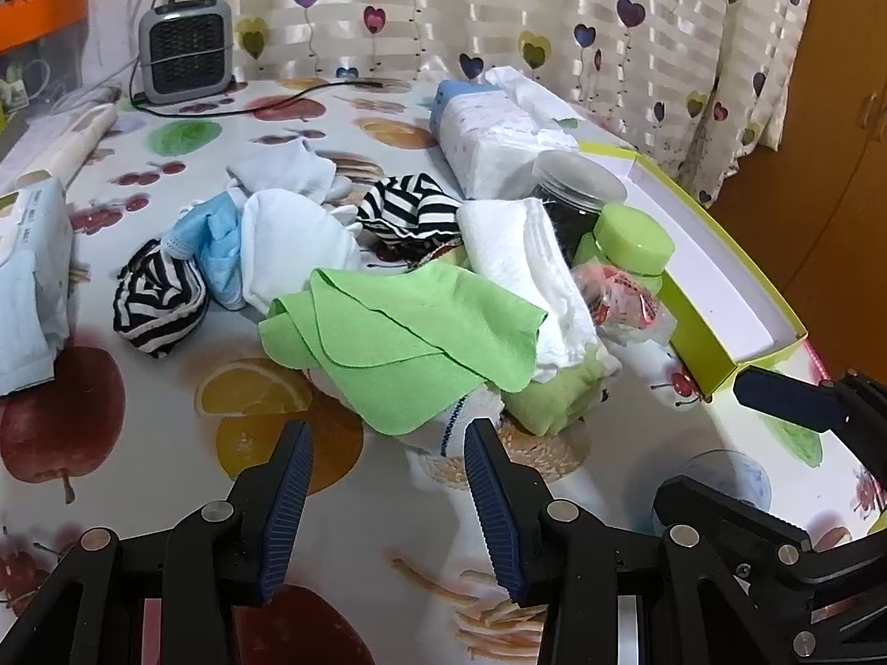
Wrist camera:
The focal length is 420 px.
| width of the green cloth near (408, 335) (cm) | 8.6 |
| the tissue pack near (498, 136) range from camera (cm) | 28.0 |
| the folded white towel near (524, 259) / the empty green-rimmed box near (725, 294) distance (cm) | 25.6 |
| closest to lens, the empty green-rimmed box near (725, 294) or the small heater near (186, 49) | empty green-rimmed box |
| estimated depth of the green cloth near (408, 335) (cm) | 15.4 |
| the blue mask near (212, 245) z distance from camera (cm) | 19.2 |
